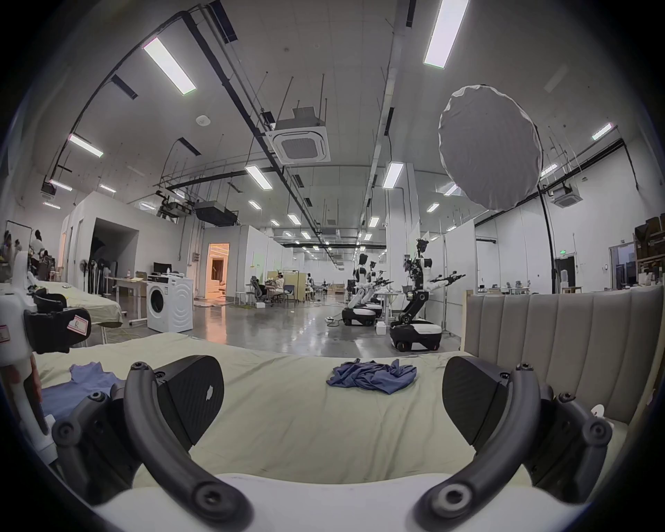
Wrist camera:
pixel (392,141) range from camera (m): 5.1
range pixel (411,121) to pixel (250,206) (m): 7.0
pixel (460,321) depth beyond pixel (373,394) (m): 2.0
